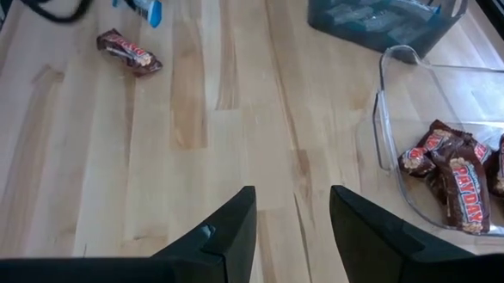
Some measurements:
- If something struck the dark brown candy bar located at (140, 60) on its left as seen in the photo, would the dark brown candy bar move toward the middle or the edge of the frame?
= the middle
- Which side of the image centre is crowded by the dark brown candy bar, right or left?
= left
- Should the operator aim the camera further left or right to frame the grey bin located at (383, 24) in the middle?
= right
